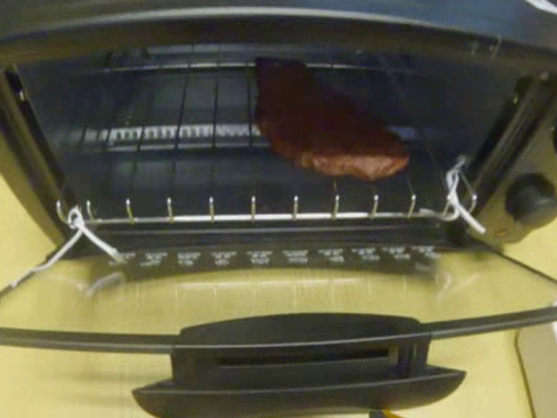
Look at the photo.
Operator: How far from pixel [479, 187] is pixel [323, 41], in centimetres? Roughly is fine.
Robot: 15 centimetres
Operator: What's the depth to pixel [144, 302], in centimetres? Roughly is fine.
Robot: 26 centimetres
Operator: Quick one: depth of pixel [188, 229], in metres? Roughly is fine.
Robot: 0.28 metres
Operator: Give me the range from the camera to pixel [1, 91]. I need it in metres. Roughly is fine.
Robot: 0.16 metres
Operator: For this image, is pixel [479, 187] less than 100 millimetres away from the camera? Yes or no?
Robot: No
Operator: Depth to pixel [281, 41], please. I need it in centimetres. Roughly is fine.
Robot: 14 centimetres
